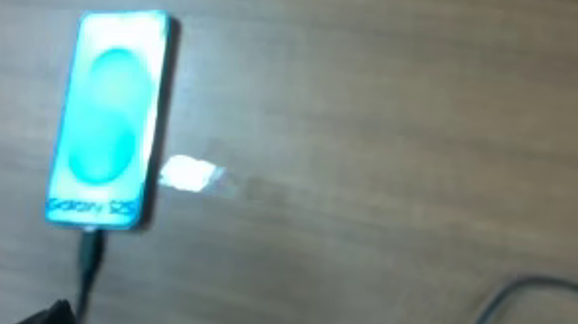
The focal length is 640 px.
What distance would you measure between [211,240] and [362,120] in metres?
0.12

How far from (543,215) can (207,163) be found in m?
0.21

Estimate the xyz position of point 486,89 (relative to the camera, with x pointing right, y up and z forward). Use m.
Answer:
(0.118, 0.043, 0.367)

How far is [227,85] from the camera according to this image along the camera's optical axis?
0.42 meters

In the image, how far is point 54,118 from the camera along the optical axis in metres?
0.46

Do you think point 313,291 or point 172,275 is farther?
point 172,275

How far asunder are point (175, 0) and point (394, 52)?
160 millimetres

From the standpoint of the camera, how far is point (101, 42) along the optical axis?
455mm

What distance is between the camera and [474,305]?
1.145 feet

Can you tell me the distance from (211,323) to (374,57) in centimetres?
18.8

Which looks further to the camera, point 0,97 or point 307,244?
point 0,97

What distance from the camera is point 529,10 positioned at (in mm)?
367

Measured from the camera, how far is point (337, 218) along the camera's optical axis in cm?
38.4

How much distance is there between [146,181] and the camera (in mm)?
428

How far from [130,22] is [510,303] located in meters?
0.30

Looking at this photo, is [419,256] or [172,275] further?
[172,275]

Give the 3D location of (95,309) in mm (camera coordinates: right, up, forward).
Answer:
(-117, -90, 424)

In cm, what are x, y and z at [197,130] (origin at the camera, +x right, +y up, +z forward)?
(-5.7, 2.1, 42.5)

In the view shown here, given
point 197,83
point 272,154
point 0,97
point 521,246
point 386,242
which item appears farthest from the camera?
point 0,97

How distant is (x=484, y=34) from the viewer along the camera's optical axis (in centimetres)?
37.3

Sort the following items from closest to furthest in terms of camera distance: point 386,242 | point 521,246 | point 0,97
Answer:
point 521,246, point 386,242, point 0,97

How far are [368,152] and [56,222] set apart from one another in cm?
20.9

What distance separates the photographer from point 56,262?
0.44m
